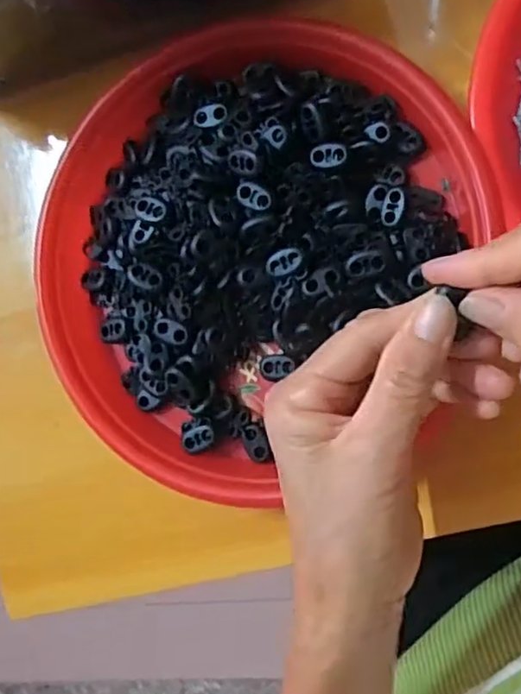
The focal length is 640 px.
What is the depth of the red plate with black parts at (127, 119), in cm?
33.2
